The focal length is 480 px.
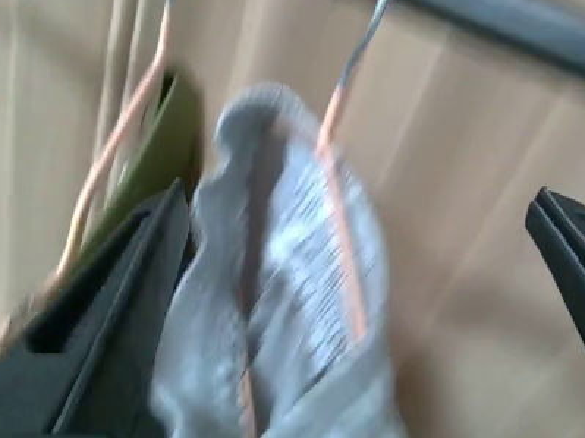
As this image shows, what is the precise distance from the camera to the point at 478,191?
403 mm

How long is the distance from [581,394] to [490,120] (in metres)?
0.286

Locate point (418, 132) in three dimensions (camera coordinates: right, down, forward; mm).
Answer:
(109, -75, 407)

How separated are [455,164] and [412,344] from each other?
0.201 m

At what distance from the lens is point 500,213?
402 millimetres

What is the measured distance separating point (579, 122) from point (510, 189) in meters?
0.073

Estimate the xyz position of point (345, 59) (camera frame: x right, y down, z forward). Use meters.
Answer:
(0.046, -0.138, 0.411)

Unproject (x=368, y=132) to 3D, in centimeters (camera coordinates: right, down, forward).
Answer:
(6.9, -7.8, 42.8)

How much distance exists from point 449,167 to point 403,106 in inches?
2.60

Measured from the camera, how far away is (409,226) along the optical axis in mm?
444

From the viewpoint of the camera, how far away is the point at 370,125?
0.425 meters

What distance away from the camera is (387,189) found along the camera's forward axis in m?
0.440

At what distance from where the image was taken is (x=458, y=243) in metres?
0.430

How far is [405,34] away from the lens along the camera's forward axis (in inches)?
15.02

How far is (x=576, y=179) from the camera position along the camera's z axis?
36.5cm

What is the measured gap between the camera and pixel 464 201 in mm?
412

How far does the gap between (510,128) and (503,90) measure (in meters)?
0.031

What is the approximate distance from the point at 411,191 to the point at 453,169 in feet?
0.143
